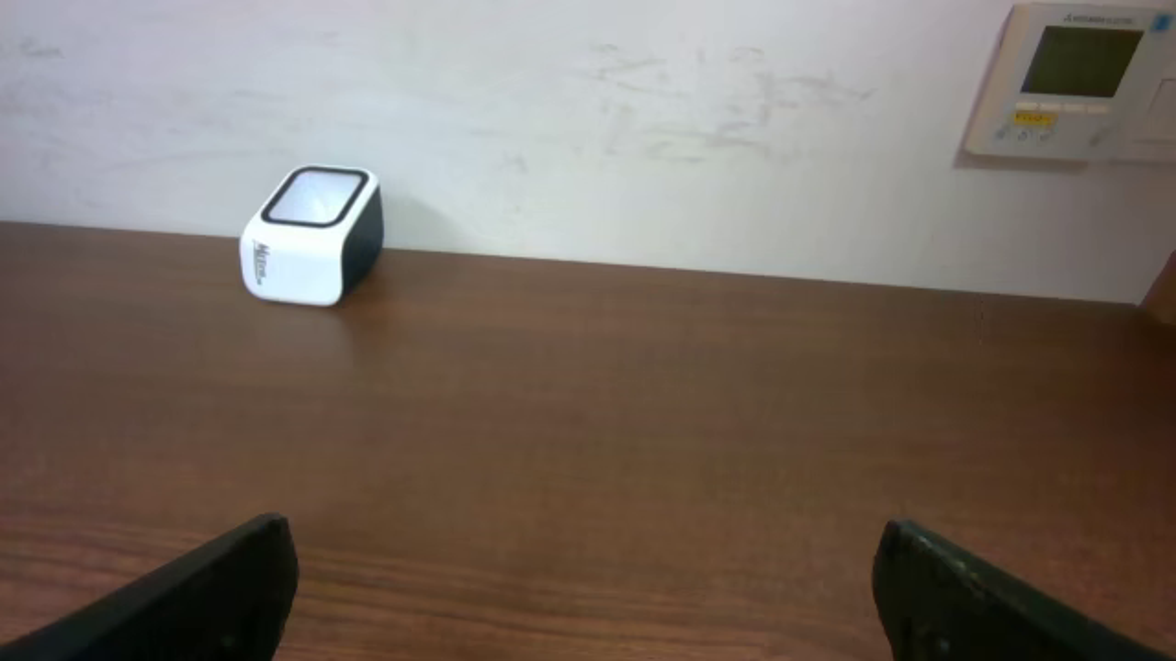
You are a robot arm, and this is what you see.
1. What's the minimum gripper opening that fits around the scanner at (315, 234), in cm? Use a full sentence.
The estimated width of the scanner at (315, 234) is 12.0 centimeters.
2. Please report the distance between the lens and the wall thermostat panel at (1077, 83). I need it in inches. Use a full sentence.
In this image, the depth of the wall thermostat panel at (1077, 83) is roughly 20.3 inches.
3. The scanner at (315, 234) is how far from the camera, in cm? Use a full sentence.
In this image, the depth of the scanner at (315, 234) is roughly 49.3 centimeters.
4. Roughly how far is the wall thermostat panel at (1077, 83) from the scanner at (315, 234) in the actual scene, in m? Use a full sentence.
In the real scene, the wall thermostat panel at (1077, 83) and the scanner at (315, 234) are separated by 0.669 meters, point to point.
